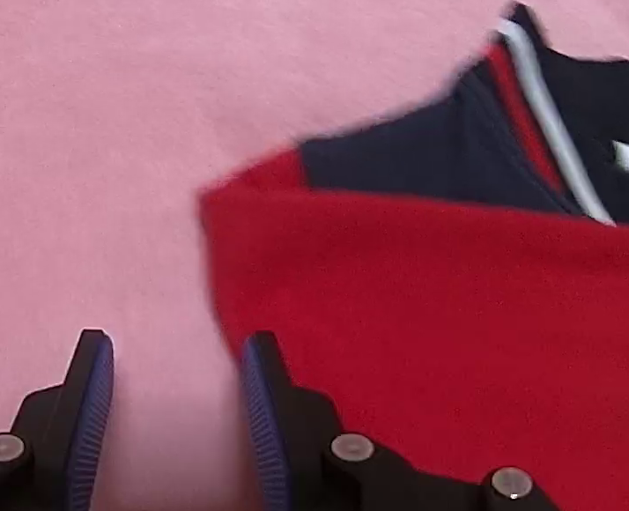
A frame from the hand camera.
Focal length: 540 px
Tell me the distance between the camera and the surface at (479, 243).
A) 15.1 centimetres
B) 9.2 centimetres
A)
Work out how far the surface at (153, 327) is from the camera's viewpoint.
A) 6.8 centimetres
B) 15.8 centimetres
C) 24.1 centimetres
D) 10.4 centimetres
B)
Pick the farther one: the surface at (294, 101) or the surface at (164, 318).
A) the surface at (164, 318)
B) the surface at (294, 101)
B)
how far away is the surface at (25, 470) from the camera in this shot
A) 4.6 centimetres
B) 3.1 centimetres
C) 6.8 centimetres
C)
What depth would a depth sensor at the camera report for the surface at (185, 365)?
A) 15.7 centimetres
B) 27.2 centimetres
A)
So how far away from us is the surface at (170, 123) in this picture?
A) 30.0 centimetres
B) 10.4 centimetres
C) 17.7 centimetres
C)
